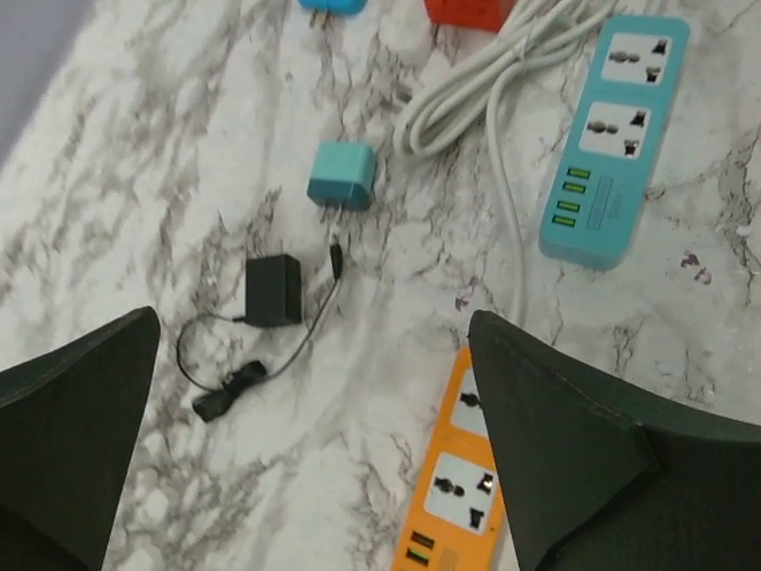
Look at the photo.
Would nudging the teal plug @ (342,169) leftward in the camera's view give it more room from the long teal power strip @ (616,134)?

yes

Were the long teal power strip @ (616,134) and the teal plug @ (342,169) swapped, would the camera then see the long teal power strip @ (616,134) to the left or right of the teal plug @ (342,169)?

left

